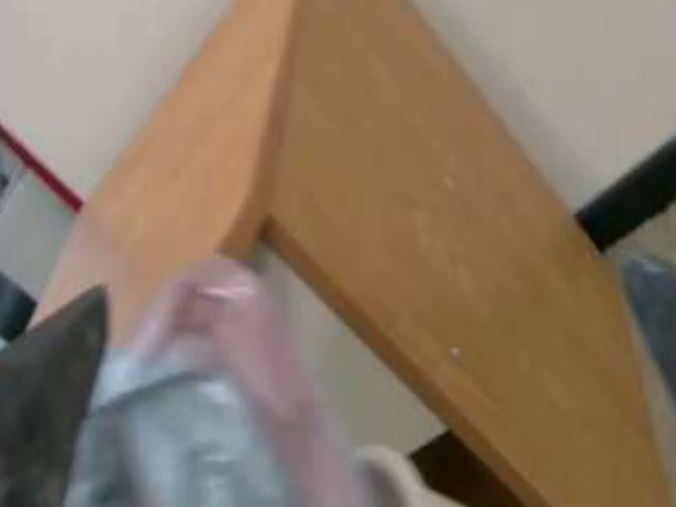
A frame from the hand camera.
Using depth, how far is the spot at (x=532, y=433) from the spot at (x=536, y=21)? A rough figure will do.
326 mm.
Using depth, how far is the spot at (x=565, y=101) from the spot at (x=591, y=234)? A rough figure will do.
131 mm.
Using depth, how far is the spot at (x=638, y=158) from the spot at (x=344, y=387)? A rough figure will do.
468 mm.
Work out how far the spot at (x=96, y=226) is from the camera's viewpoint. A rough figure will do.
646 mm.
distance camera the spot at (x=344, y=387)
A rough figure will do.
398 mm.
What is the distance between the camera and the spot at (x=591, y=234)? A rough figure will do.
763 mm.
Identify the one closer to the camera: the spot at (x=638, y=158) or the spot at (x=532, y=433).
The spot at (x=532, y=433).
